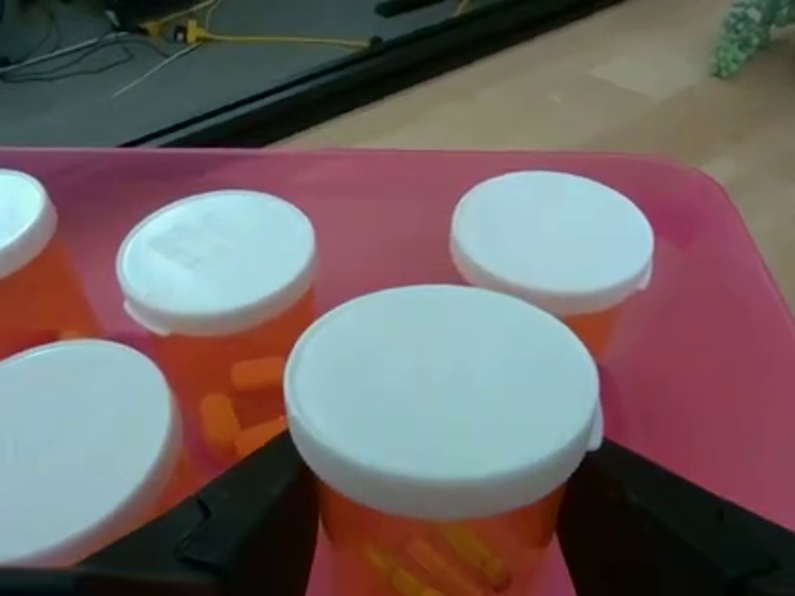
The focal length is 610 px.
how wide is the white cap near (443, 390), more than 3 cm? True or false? True.
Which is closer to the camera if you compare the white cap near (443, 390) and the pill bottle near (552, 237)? The white cap.
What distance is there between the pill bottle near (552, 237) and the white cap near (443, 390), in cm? 5.7 cm.
